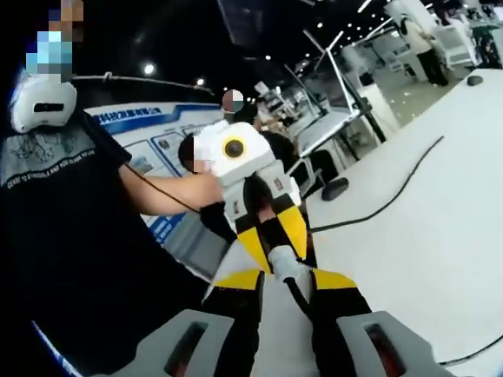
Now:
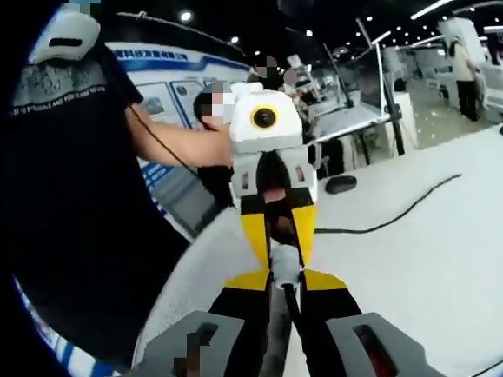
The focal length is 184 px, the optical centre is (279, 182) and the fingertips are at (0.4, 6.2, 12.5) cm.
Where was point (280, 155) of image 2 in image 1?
[259, 176]
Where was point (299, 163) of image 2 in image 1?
[276, 176]
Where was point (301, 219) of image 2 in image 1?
[287, 220]
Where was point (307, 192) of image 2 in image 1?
[287, 197]
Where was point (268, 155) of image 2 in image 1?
[250, 178]
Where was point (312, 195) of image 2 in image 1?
[292, 198]
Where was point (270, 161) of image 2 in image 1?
[252, 183]
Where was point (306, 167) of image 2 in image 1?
[283, 177]
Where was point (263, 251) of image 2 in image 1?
[263, 259]
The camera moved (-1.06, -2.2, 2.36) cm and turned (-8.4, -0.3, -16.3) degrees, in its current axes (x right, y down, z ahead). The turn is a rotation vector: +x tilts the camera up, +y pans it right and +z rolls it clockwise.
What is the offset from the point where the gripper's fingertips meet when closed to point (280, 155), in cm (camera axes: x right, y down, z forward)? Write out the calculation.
Same point in image 1: (259, 176)
Lens distortion: too large to triangulate
Depth ≈ 18.6 cm
Right of the camera = (x - centre x) × depth / focal length = (280 - 279) × 18.6 / 184 = 0.1 cm
Down from the camera = (y - centre y) × depth / focal length = (155 - 182) × 18.6 / 184 = -2.7 cm
From the fingertips = (right, down, depth) - fingertips = (0.1, -2.7, 18.6) - (0.4, 6.2, 12.5) = (-0.3, -8.9, 6.1) cm
Is that point where the fingertips would close? no
